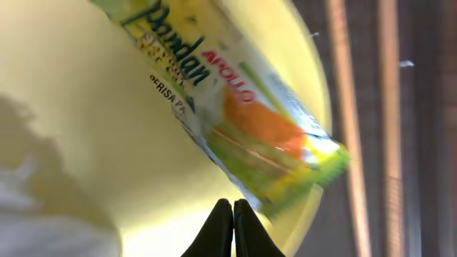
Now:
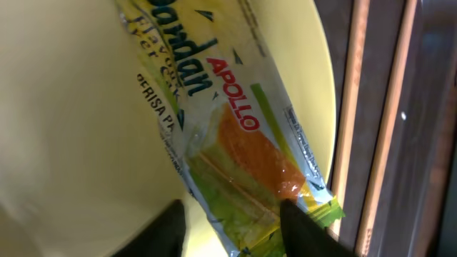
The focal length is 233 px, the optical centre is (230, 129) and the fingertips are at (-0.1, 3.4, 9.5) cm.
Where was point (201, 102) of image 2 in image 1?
[205, 88]
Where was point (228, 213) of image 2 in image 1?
[246, 173]
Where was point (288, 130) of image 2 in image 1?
[280, 94]
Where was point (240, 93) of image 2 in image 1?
[233, 73]
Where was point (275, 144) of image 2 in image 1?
[273, 108]
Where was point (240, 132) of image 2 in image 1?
[241, 105]
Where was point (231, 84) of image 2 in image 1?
[224, 68]
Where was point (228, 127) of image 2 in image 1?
[230, 104]
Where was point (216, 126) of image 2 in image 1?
[221, 105]
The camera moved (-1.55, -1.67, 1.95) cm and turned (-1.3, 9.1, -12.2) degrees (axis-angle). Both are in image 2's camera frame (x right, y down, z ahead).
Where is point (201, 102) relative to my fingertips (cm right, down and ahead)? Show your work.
Match in image 1: (205, 88)
Lens distortion: small
Without the rotation = (205, 88) rotated by (1.3, -9.1, 12.2) degrees = (177, 73)
Disparity in y = 73 - 102 = -29 px
Pixels from centre = 73 - 129 = -56 px
Depth = (focal length * move down - pixels from centre * move ahead) / disparity = (233 * (-1.67) - (-56) * 1.95) / (-29) = (-389.11 - (-109.2)) / (-29) = -279.91 / (-29) = 9.7 cm
Right of the camera = (x - centre x) * depth / focal length = (201 - 230) * 9.7 / 233 = -1.2 cm
Down from the camera = (y - centre y) * depth / focal length = (102 - 129) * 9.7 / 233 = -1.1 cm
From the fingertips = (right, down, depth) - fingertips = (-1.2, -1.1, 9.7) - (-0.1, 3.4, 9.5) = (-1.1, -4.5, 0.2) cm
Between the fingers? no
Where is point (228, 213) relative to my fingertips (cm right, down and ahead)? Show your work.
Match in image 1: (246, 173)
Lens distortion: small
Without the rotation = (246, 173) rotated by (1.3, -9.1, 12.2) degrees = (200, 166)
Disparity in y = 166 - 213 = -47 px
Pixels from centre = 166 - 129 = 37 px
Depth = (focal length * move down - pixels from centre * move ahead) / disparity = (233 * (-1.67) - 37 * 1.95) / (-47) = (-389.11 - 72.15) / (-47) = -461.26 / (-47) = 9.8 cm
Right of the camera = (x - centre x) * depth / focal length = (228 - 230) * 9.8 / 233 = -0.1 cm
Down from the camera = (y - centre y) * depth / focal length = (213 - 129) * 9.8 / 233 = 3.5 cm
From the fingertips = (right, down, depth) - fingertips = (-0.1, 3.5, 9.8) - (-0.1, 3.4, 9.5) = (0.0, 0.1, 0.3) cm
Between the fingers? yes
